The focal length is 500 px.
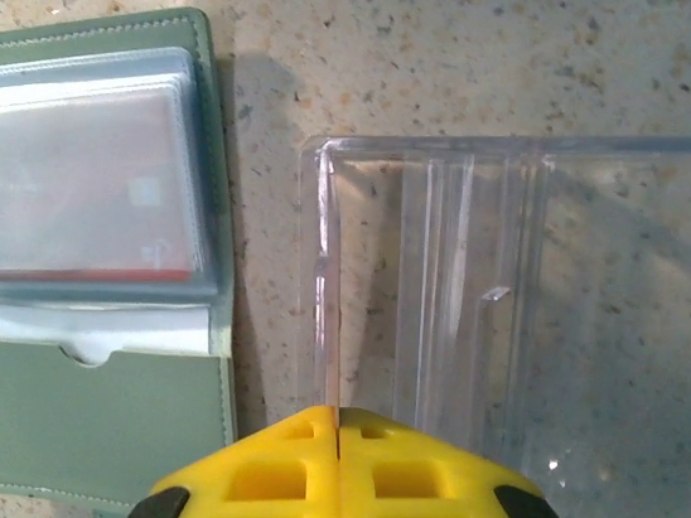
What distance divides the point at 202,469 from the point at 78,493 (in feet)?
0.45

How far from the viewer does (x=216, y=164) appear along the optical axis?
14.4cm

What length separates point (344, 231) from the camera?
0.468 ft

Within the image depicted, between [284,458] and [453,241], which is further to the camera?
[453,241]

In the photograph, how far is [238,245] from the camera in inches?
5.92

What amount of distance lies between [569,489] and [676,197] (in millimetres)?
86

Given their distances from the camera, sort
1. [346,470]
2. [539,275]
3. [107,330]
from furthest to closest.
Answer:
[107,330] → [539,275] → [346,470]

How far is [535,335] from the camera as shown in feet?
0.45

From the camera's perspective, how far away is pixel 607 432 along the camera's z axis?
138 millimetres

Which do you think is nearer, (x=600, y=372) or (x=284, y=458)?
(x=284, y=458)

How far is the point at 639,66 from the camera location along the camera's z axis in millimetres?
119

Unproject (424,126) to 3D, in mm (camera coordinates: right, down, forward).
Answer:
(21, -36, 132)

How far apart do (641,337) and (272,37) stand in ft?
0.42

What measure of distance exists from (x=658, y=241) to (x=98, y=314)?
6.47 inches

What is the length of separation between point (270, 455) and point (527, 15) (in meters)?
0.12

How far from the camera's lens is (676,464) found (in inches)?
5.36

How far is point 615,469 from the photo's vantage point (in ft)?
0.46

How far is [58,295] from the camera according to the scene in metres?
0.16

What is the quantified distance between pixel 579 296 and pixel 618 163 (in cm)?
3.6

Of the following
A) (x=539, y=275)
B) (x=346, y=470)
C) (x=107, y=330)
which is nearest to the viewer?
(x=346, y=470)

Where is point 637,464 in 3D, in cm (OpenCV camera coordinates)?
(8.1, 5.7, 13.8)

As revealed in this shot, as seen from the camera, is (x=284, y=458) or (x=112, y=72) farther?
(x=112, y=72)

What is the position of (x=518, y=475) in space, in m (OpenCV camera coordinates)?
(0.023, 0.029, 0.066)
